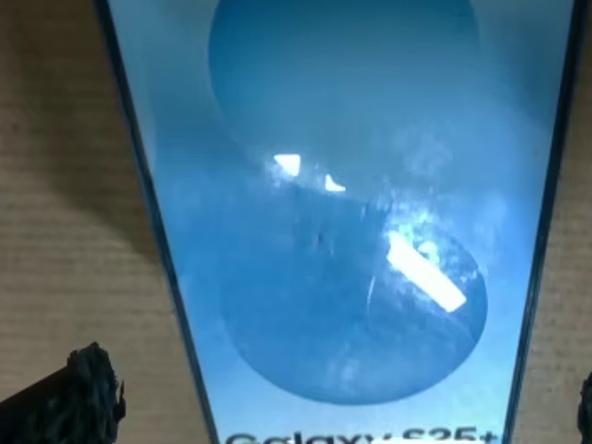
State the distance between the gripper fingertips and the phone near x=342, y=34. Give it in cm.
About 6 cm.
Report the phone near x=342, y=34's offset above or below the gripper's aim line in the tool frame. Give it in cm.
6 cm up.
